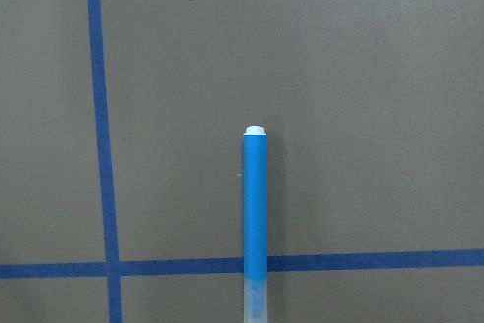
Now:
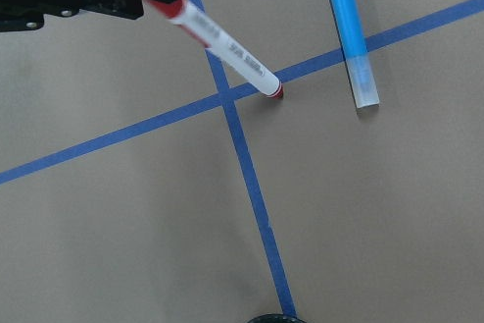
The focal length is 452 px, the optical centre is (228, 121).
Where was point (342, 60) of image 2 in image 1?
[241, 271]
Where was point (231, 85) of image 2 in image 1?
[121, 259]
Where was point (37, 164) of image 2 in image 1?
out of view
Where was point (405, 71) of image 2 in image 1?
[300, 304]
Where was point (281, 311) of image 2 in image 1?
out of view
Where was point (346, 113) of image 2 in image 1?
out of view
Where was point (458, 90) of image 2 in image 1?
out of view
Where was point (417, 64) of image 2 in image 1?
[314, 301]
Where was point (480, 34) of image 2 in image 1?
[380, 291]
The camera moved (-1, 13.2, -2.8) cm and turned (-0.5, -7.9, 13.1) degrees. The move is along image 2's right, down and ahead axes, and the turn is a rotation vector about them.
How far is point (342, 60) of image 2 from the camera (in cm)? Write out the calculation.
Same point in image 1: (241, 271)
Lens distortion: small
Without the rotation = (241, 271) rotated by (0.5, 7.9, -13.1) degrees = (337, 255)
Shift in y = 255 − 60 = 195 px
Pixels from centre = 255 − 121 = 134 px
Depth = (focal length × move down − pixels from centre × move ahead) ÷ shift = (452 × 13.2 − 134 × (-2.8)) ÷ 195 = (5966.4 − (-375.2)) ÷ 195 = 6341.6 ÷ 195 = 32.5 cm
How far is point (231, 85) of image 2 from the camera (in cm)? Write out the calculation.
Same point in image 1: (121, 259)
Lens distortion: small
Without the rotation = (121, 259) rotated by (0.5, 7.9, -13.1) degrees = (217, 266)
Shift in y = 266 − 85 = 181 px
Pixels from centre = 266 − 121 = 145 px
Depth = (focal length × move down − pixels from centre × move ahead) ÷ shift = (452 × 13.2 − 145 × (-2.8)) ÷ 181 = (5966.4 − (-406)) ÷ 181 = 6372.4 ÷ 181 = 35.2 cm
